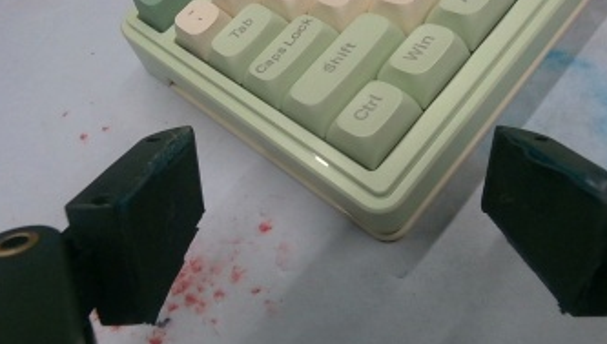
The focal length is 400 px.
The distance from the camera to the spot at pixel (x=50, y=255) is 2.7 in.
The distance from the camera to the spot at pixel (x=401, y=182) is 4.1 in.
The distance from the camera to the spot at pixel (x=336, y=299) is 4.5 in.
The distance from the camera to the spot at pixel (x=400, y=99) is 4.1 in.
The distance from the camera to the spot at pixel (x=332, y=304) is 4.5 in.
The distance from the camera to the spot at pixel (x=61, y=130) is 7.7 in.
